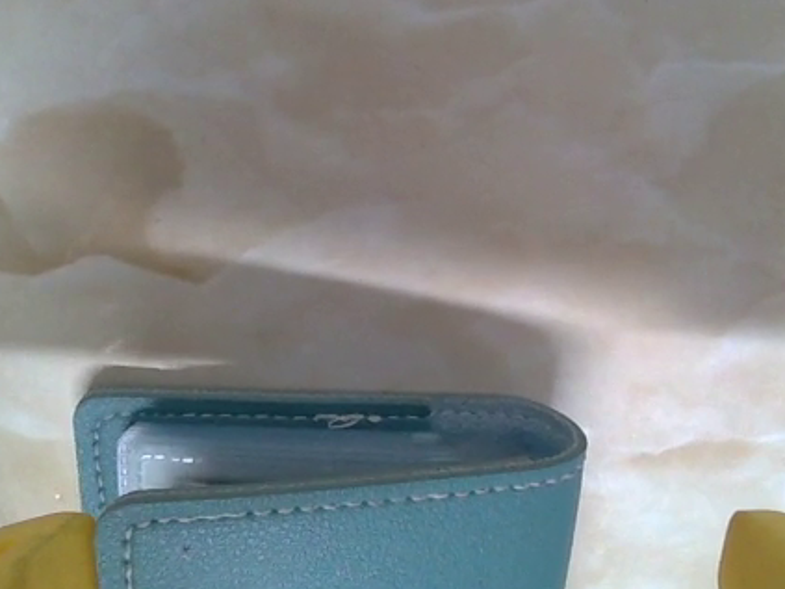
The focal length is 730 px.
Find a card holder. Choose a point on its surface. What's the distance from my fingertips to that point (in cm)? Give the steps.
Where the fingertips would meet: at (415, 548), depth: about 9.3 cm
Card holder: at (308, 550), depth: about 9.9 cm
Forward = object depth - fingertip depth = 9.9 - 9.3 = 0.6 cm
Right of the fingertips: about -1.4 cm
Down from the fingertips: about 0.2 cm
Distance = sqrt(forward^2 + right^2 + down^2) = sqrt(0.6^2 + (-1.4)^2 + 0.2^2) = 1.5 cm
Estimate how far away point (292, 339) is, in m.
0.12
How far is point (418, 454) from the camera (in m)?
0.12
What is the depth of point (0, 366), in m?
0.12
